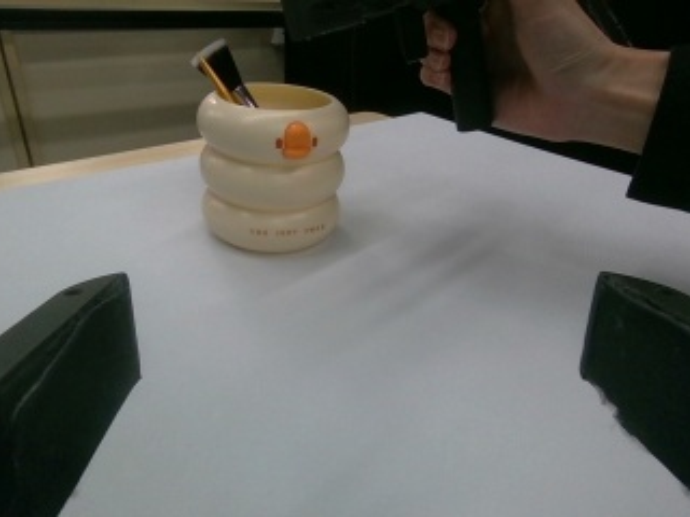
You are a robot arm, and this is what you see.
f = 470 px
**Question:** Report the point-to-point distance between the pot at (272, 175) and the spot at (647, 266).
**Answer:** 29.3 cm

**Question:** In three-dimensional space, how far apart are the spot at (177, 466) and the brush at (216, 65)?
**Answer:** 24.2 cm

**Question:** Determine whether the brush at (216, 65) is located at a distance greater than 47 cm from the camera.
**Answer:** No

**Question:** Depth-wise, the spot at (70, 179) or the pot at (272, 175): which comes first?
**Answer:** The pot at (272, 175)

